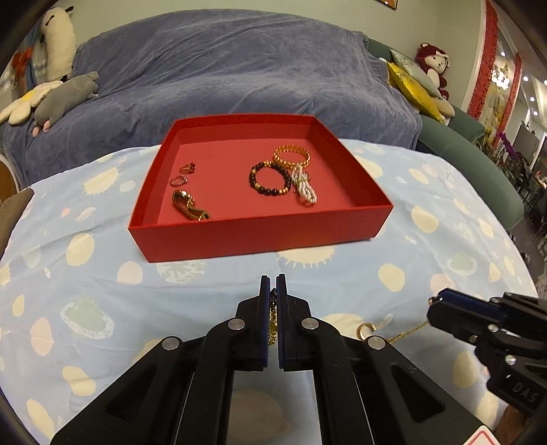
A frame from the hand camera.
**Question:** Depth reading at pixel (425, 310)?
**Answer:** 168 mm.

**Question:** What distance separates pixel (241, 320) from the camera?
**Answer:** 81 mm.

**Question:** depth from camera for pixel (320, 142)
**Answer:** 322 mm.

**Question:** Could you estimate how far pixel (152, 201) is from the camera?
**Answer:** 196 mm.

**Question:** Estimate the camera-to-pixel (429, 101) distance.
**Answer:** 939 mm.

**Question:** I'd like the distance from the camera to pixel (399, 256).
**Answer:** 214 mm.

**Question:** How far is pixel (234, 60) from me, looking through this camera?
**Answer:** 811 mm.

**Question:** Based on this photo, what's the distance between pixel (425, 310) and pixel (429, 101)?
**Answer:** 1510 mm.

